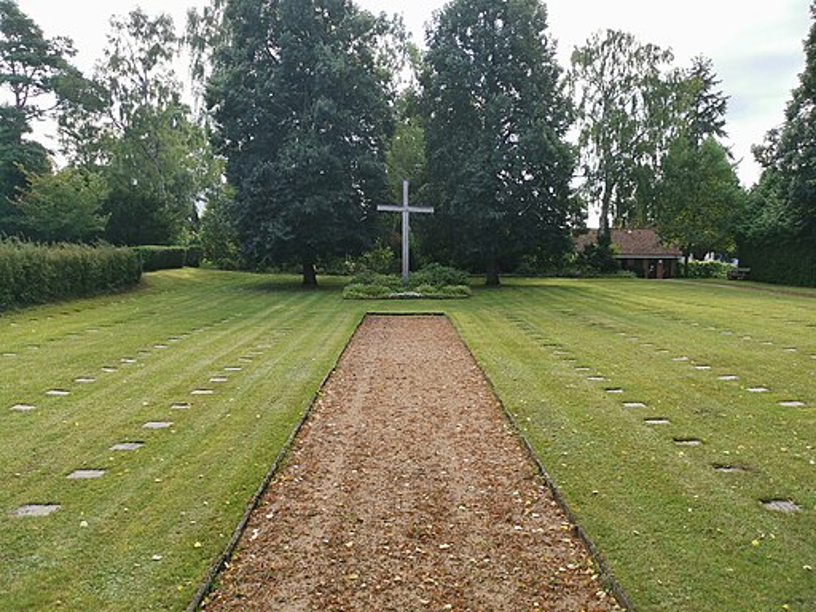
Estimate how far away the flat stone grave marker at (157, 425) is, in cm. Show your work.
Edges: (143, 425), (172, 425)
Real span parallel to the image plane ~ 29.6 cm
Span in pixels = 172 - 143 = 29 px
Focal length ~ 670 px
Distance from the camera = focal length * real span / span in pixels = 670 * 29.6 / 29 = 683.9 cm
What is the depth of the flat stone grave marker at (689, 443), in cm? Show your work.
Edges: (673, 442), (702, 442)
Real span parallel to the image plane ~ 25.9 cm
Span in pixels = 702 - 673 = 29 px
Distance from the camera = focal length * real span / span in pixels = 670 * 25.9 / 29 = 598.4 cm
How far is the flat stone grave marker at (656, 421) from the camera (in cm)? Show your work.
Edges: (644, 421), (669, 421)
Real span parallel to the image plane ~ 26.3 cm
Span in pixels = 669 - 644 = 25 px
Distance from the camera = focal length * real span / span in pixels = 670 * 26.3 / 25 = 704.8 cm
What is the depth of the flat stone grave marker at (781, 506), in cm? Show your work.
Edges: (762, 505), (800, 507)
Real span parallel to the image plane ~ 25.9 cm
Span in pixels = sqrt((800 - 762)**2 + (507 - 505)**2) = 38 px
Distance from the camera = focal length * real span / span in pixels = 670 * 25.9 / 38 = 456.7 cm
